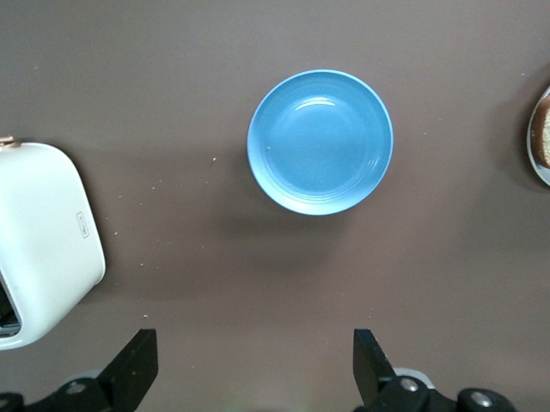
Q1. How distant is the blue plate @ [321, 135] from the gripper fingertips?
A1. 14 inches

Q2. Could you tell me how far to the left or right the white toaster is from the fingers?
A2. 10 inches left

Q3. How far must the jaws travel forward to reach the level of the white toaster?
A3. 9 inches

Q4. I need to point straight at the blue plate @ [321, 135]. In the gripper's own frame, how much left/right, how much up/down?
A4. 3 inches right, 5 inches up

